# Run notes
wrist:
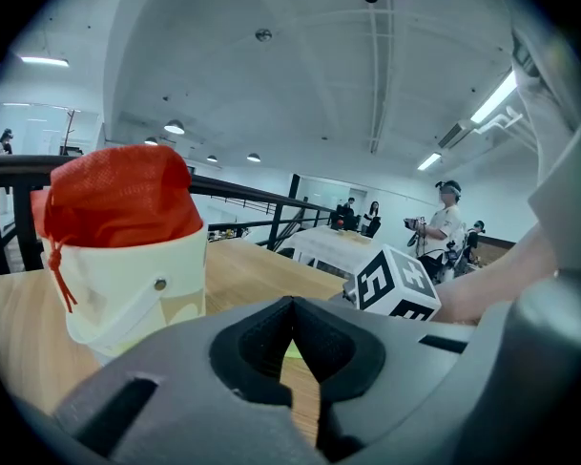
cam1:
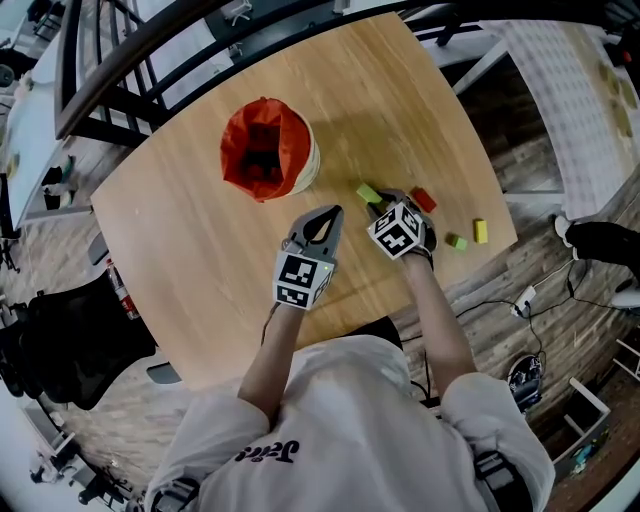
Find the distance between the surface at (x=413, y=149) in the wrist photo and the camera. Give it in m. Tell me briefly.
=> 3.04 m, roughly.
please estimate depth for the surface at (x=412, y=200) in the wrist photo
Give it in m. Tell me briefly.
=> Depth: 4.00 m.
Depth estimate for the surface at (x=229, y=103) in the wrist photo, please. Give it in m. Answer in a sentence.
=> It's about 2.80 m away.
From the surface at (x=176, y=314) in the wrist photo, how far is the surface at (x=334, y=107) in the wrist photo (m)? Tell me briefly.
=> approx 4.07 m
